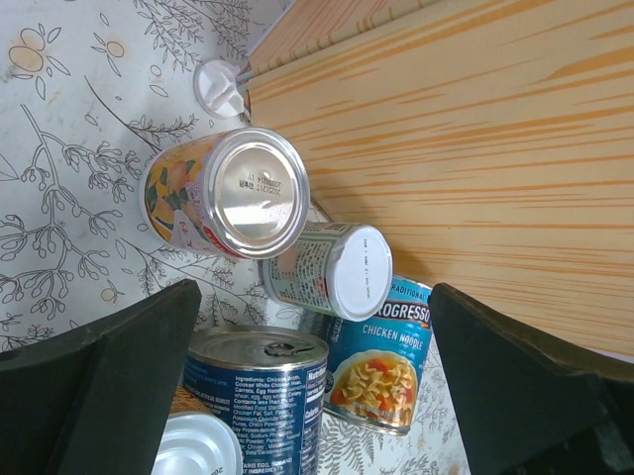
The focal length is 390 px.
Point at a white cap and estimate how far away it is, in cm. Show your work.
Pixel: (216, 93)
Edges: (213, 59), (221, 117)
Size in the image = sqrt((221 - 213)^2 + (117 - 59)^2) = 59 px
Actual size: about 3.4 cm
Distance = focal length * actual size / size in the image = 390 * 3.4 / 59 = 22.5 cm
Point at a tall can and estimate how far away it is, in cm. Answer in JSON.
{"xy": [335, 271], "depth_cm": 23.6}
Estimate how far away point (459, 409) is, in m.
0.119
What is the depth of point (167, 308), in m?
0.124
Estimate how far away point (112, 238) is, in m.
0.209
